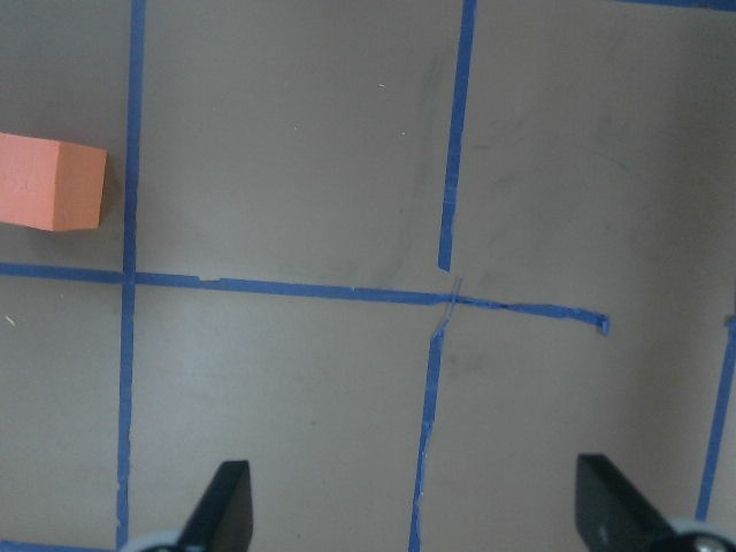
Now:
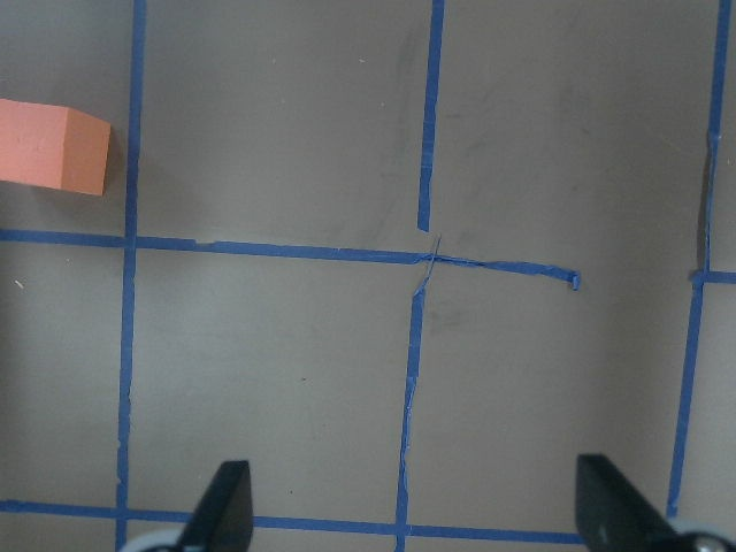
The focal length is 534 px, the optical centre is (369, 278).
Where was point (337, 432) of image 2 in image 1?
[348, 478]
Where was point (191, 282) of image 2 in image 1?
[194, 321]
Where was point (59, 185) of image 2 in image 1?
[50, 226]
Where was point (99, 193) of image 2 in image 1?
[94, 226]
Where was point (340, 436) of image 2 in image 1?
[351, 482]
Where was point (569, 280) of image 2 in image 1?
[598, 324]
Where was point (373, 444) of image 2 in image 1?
[385, 490]
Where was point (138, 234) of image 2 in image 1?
[137, 269]
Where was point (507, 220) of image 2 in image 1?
[534, 260]
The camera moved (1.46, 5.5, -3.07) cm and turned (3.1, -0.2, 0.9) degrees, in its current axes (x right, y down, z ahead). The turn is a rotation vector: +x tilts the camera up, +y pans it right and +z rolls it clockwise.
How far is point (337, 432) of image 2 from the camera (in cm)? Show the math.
Match in image 1: (348, 478)
Lens distortion: small
Corrected for the turn = (348, 478) rotated by (-3.1, 0.2, -0.9) degrees = (353, 512)
Shift in y = 512 - 432 = 80 px
Pixels from centre = 512 - 278 = 234 px
Depth = (focal length × move down - pixels from centre × move ahead) / shift = (534 × 5.5 - 234 × (-3.07)) / 80 = (2937 - (-718.38)) / 80 = 3655.38 / 80 = 45.7 cm
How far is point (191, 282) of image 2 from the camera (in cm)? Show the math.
Match in image 1: (194, 321)
Lens distortion: small
Corrected for the turn = (194, 321) rotated by (-3.1, 0.2, -0.9) degrees = (196, 353)
Shift in y = 353 - 282 = 71 px
Pixels from centre = 353 - 278 = 75 px
Depth = (focal length × move down - pixels from centre × move ahead) / shift = (534 × 5.5 - 75 × (-3.07)) / 71 = (2937 - (-230.25)) / 71 = 3167.25 / 71 = 44.6 cm
